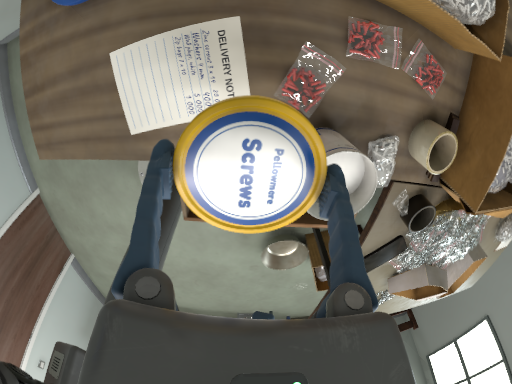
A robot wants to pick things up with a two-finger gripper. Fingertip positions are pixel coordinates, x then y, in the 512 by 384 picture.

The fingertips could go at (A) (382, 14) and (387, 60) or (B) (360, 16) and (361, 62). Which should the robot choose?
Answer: B

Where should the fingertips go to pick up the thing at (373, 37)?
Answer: [[351, 60], [378, 21]]

